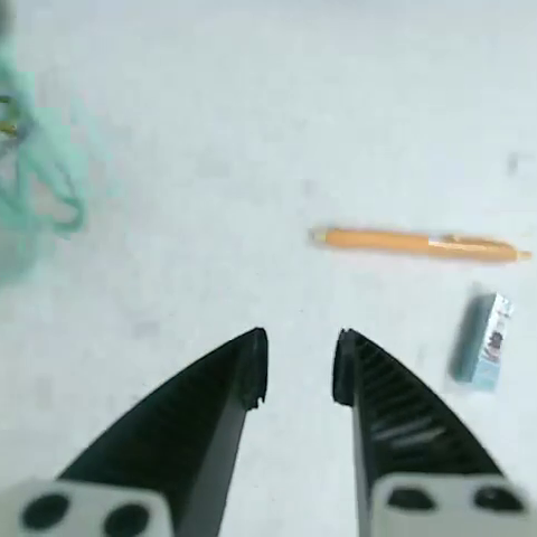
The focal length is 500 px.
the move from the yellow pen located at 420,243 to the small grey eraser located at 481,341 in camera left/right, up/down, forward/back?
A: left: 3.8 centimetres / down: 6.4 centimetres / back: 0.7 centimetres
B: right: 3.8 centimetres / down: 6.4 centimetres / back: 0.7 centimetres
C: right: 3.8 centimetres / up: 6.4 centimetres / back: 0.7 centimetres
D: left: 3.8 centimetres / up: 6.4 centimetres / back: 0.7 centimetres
B
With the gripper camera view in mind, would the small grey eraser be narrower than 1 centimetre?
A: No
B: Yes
A
